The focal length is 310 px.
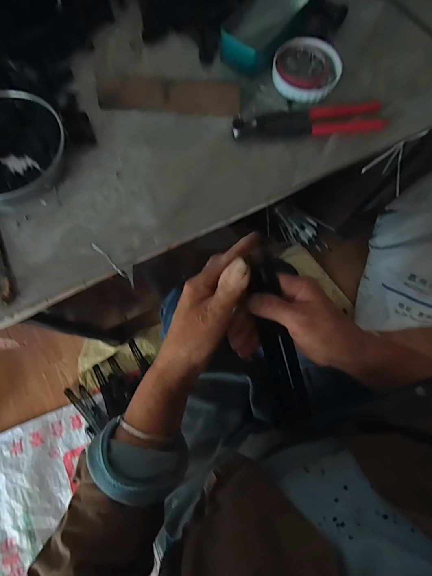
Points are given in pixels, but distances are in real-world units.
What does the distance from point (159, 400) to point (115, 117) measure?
35.5 centimetres

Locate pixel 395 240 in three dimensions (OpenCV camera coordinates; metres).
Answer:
(0.561, -0.148, 0.966)

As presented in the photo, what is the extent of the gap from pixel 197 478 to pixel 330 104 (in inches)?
21.84

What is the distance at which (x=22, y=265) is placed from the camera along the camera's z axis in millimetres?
352

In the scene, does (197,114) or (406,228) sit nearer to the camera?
(197,114)

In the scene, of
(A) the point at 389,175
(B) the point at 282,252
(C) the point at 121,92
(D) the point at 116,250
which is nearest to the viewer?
(D) the point at 116,250

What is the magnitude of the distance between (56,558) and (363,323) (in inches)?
44.88

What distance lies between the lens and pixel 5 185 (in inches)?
14.82

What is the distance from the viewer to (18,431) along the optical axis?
40.35 inches

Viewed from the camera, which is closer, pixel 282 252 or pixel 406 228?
pixel 406 228

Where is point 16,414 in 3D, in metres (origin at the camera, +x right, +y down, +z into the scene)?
(-0.679, 0.432, 1.055)

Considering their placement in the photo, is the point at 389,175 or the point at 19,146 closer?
the point at 19,146

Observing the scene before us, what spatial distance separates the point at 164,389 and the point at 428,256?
95.3 cm

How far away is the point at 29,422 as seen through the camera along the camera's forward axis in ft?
3.390

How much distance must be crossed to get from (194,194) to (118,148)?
0.389 feet

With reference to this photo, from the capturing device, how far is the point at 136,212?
37.2 cm

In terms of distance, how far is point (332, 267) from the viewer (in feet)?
3.911

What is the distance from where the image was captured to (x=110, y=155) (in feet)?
1.284

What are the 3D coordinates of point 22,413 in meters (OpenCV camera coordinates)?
(-0.662, 0.431, 1.062)

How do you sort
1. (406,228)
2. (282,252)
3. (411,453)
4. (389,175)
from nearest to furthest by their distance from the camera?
(411,453) → (389,175) → (406,228) → (282,252)

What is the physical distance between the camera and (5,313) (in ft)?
1.133

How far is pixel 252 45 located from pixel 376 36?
20.0 cm

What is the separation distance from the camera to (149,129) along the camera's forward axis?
15.75 inches
